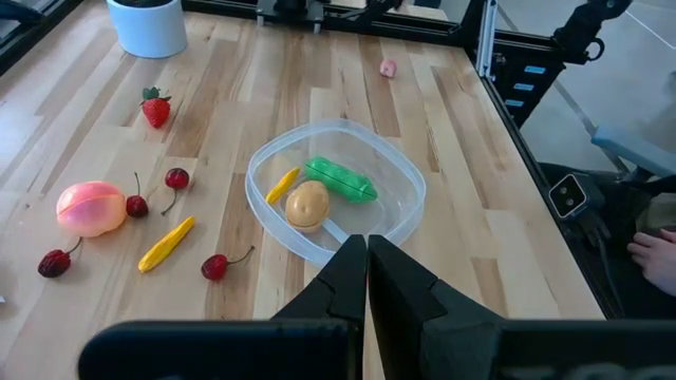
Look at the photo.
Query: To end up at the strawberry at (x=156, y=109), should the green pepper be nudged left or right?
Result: Left.
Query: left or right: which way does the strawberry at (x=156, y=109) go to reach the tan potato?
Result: Right.
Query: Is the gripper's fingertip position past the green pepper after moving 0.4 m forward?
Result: Yes.
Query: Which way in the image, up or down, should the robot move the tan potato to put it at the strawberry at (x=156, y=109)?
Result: Up.
